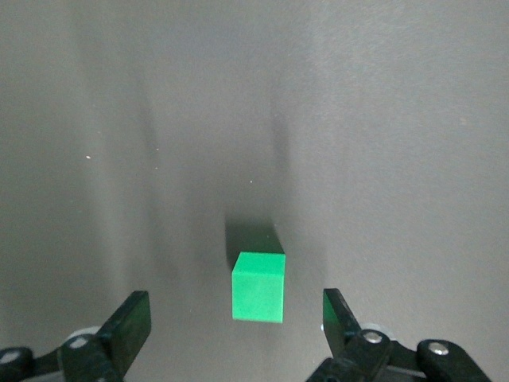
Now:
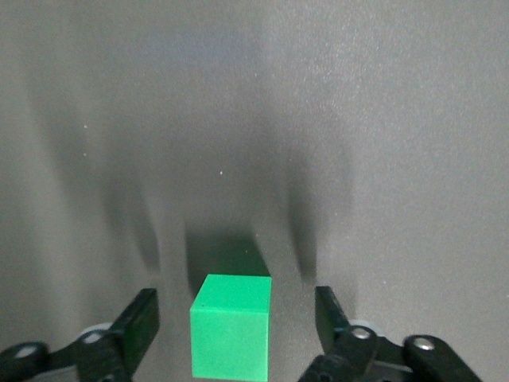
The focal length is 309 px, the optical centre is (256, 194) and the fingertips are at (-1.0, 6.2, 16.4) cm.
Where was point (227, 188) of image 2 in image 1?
[255, 192]
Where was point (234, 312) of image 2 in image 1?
[260, 275]
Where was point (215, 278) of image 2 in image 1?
[246, 254]
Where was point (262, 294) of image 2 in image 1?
[279, 265]
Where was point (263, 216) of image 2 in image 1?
[280, 211]
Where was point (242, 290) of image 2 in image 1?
[266, 262]
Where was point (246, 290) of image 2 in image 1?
[268, 262]
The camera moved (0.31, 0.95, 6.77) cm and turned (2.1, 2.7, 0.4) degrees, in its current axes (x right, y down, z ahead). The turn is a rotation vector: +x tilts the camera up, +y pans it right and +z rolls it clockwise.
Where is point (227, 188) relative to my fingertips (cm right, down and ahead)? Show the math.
Match in image 1: (255, 192)
Lens distortion: small
With the camera's turn undone = (255, 192) rotated by (-2.1, -2.7, -0.4) degrees = (240, 203)
Parallax in y = 203 − 188 = 15 px
Pixels from centre = 203 − 194 = 9 px
Depth = (focal length × move down − pixels from centre × move ahead) / parallax = (309 × 0.95 − 9 × 6.77) / 15 = (293.55 − 60.93) / 15 = 232.62 / 15 = 15.5 cm
Right of the camera = (x − centre x) × depth / focal length = (227 − 256) × 15.5 / 309 = -1.5 cm
Down from the camera = (y − centre y) × depth / focal length = (188 − 194) × 15.5 / 309 = -0.3 cm
Offset = (right, down, depth) − fingertips = (-1.5, -0.3, 15.5) − (-1.0, 6.2, 16.4) = (-0.5, -6.5, -0.9) cm
Would closing now pinch that exact spot? no
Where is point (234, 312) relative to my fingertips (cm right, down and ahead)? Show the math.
Match in image 1: (260, 275)
Lens distortion: small
With the camera's turn undone = (260, 275) rotated by (-2.1, -2.7, -0.4) degrees = (246, 287)
Parallax in y = 287 − 312 = -25 px
Pixels from centre = 287 − 194 = 93 px
Depth = (focal length × move down − pixels from centre × move ahead) / parallax = (309 × 0.95 − 93 × 6.77) / (-25) = (293.55 − 629.61) / (-25) = -336.06 / (-25) = 13.4 cm
Right of the camera = (x − centre x) × depth / focal length = (234 − 256) × 13.4 / 309 = -1.0 cm
Down from the camera = (y − centre y) × depth / focal length = (312 − 194) × 13.4 / 309 = 5.1 cm
Offset = (right, down, depth) − fingertips = (-1.0, 5.1, 13.4) − (-1.0, 6.2, 16.4) = (0.0, -1.1, -3.0) cm
Would closing now pinch that exact spot? maybe
